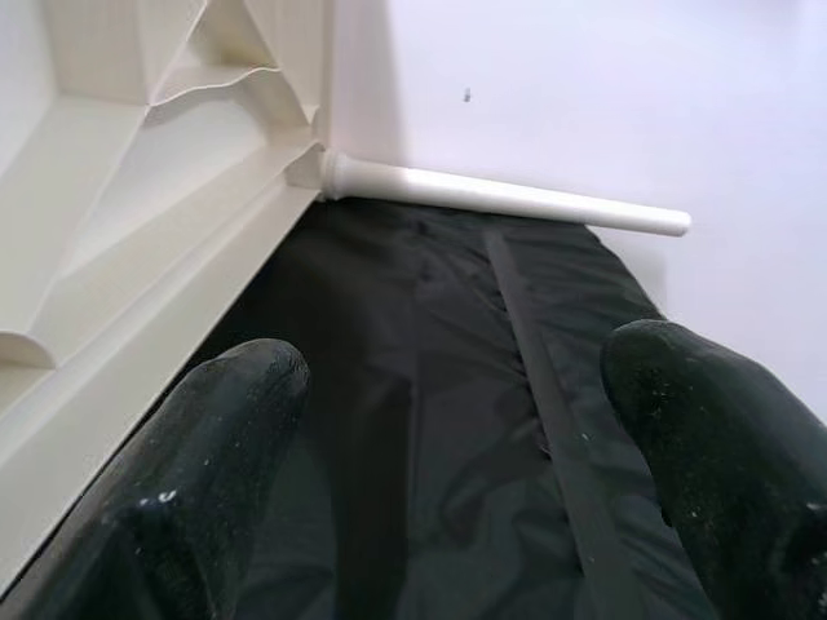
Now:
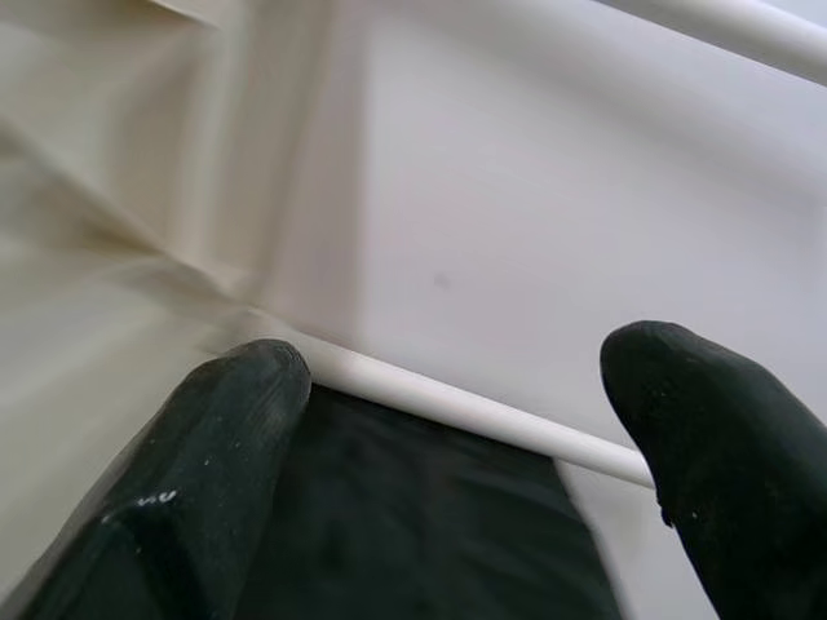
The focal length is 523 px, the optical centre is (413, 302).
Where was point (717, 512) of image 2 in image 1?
on the gripper
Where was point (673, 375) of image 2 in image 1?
on the gripper
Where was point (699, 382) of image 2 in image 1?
on the gripper
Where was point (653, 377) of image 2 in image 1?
on the gripper
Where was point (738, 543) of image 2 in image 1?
on the gripper
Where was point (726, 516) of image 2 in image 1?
on the gripper
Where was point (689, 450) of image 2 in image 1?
on the gripper
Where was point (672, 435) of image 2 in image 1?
on the gripper
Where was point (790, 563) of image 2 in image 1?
on the gripper
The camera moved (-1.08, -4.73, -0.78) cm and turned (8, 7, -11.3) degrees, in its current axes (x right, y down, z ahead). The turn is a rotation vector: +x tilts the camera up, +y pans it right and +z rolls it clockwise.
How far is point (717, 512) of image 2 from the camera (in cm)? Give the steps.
Match in image 1: it moves with the camera, so can't triangulate
Depth ~ 6.8 cm
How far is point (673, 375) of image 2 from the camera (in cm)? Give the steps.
Match in image 1: it moves with the camera, so can't triangulate
Depth ~ 8.1 cm
